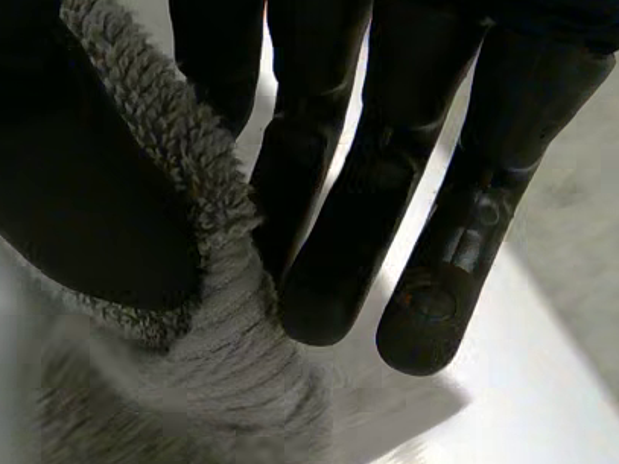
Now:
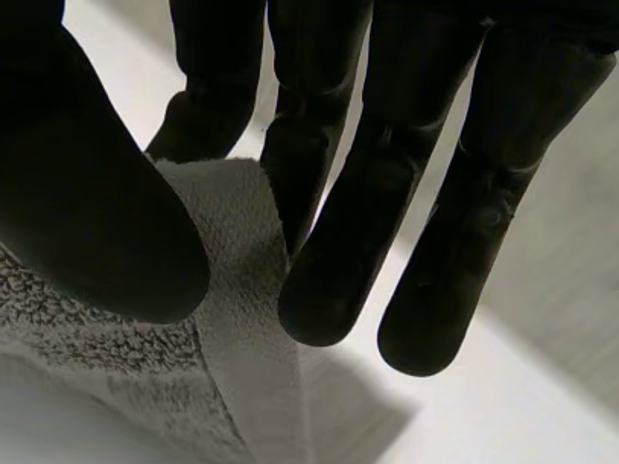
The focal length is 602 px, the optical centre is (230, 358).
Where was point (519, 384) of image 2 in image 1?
[603, 423]
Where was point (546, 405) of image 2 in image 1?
out of view
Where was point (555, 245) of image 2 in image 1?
out of view
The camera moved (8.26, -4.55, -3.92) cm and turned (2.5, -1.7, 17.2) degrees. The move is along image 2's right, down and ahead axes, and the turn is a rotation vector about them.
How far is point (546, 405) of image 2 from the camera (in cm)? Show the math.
Same point in image 1: out of view, so can't triangulate
Depth by eye ≈ 54.8 cm
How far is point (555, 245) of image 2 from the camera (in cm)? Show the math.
Same point in image 1: out of view, so can't triangulate
Depth by eye ≈ 56.8 cm
